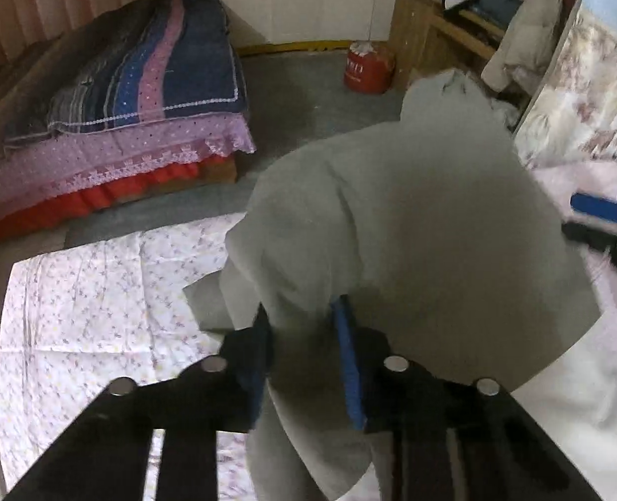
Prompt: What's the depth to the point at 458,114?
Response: 165 mm

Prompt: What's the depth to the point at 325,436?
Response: 116 mm

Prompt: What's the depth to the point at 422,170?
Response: 149 mm

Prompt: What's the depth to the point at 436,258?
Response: 144 mm

